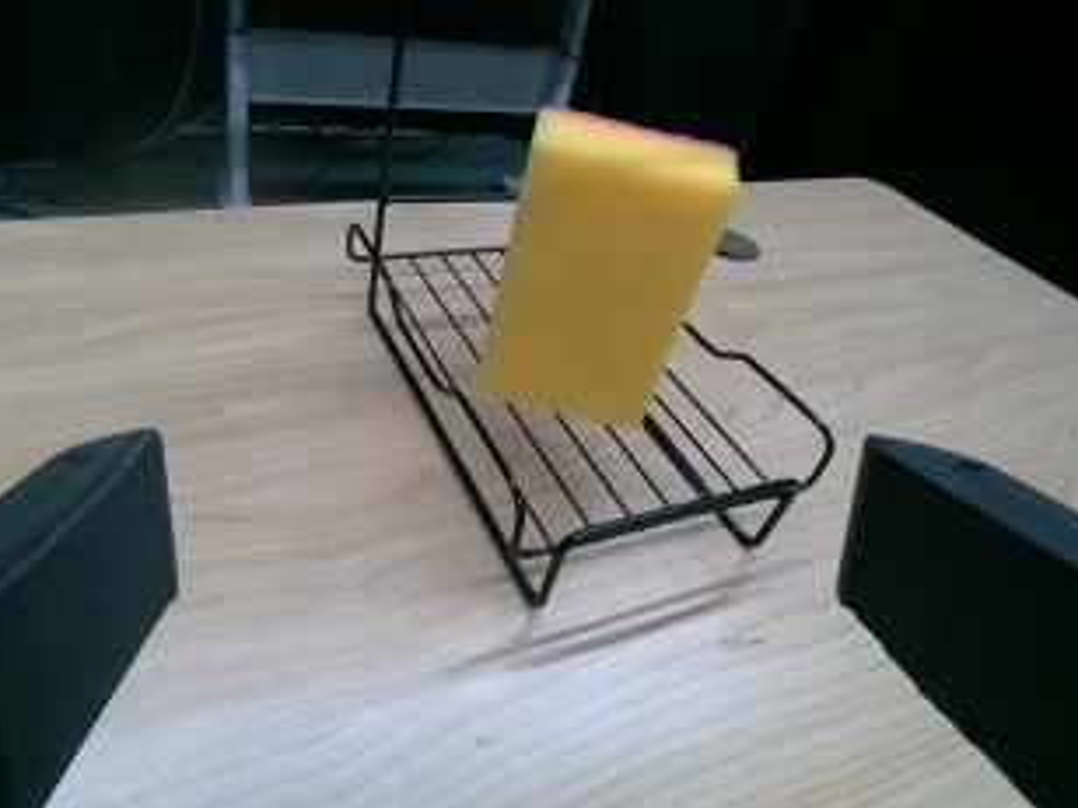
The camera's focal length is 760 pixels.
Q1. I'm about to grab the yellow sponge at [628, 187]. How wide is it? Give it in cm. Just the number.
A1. 6.8

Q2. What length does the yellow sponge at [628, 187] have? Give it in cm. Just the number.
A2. 11.0

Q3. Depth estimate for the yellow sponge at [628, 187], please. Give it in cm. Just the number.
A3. 24.8

